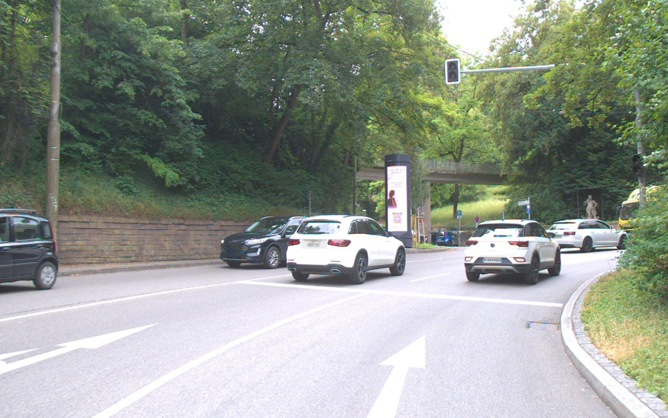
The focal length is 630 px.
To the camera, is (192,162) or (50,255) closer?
(50,255)

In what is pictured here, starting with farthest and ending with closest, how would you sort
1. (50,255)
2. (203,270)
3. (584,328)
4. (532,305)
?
1. (203,270)
2. (50,255)
3. (532,305)
4. (584,328)

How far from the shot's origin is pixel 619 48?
27.8ft

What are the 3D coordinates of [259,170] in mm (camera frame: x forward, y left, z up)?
(30312, 3546, 1755)

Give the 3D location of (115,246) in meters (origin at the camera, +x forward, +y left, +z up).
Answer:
(22.06, 7.61, -1.26)

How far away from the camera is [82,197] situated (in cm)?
2142

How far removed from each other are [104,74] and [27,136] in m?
3.36

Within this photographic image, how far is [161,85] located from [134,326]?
18.2m

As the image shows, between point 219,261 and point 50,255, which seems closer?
point 50,255

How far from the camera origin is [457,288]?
1477cm

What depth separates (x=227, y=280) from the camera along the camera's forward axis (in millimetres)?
15791

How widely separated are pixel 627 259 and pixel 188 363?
551cm

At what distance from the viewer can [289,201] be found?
1221 inches

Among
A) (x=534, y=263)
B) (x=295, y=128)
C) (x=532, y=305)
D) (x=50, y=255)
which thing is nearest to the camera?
(x=532, y=305)

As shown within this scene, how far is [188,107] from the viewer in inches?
1038

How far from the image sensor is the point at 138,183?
24.8 metres

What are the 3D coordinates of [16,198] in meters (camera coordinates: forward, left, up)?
(19.09, 9.59, 0.30)

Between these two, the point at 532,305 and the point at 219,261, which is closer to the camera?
the point at 532,305

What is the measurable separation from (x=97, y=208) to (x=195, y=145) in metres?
4.98

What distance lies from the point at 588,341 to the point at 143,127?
68.1 ft

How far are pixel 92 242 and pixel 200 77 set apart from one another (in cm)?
980

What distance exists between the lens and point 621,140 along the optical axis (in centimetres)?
866

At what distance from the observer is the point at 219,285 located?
1454cm
